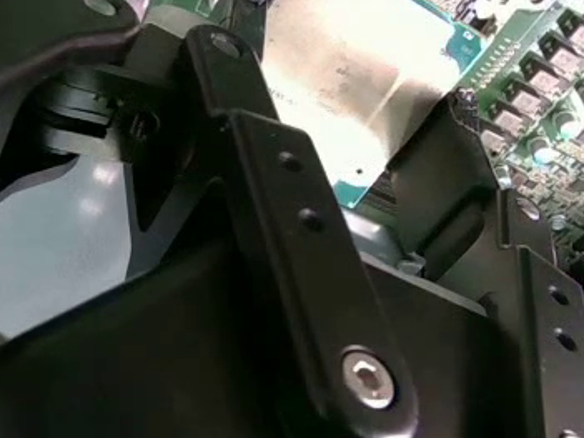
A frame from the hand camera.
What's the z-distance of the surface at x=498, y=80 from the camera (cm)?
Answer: That's 24.4 centimeters.
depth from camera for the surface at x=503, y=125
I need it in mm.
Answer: That's 252 millimeters.
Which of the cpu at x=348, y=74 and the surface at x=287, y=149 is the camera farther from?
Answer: I'd go with the cpu at x=348, y=74.
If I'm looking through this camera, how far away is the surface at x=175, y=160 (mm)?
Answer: The depth is 113 millimeters.
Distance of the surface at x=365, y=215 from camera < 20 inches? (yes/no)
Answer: yes
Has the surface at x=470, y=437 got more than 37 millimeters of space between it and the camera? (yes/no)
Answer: yes
